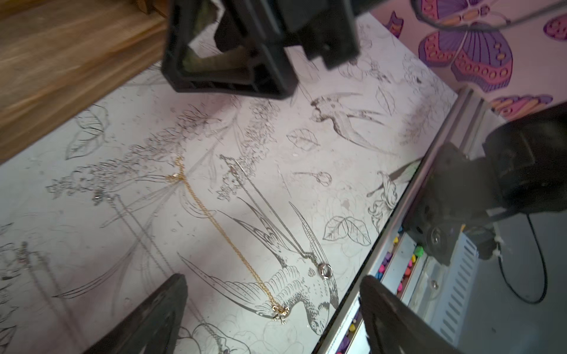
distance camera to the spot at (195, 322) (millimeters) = 180
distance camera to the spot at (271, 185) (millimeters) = 246
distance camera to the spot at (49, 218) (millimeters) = 179
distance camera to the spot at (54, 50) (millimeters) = 232
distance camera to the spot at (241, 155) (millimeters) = 251
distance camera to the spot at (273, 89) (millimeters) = 90
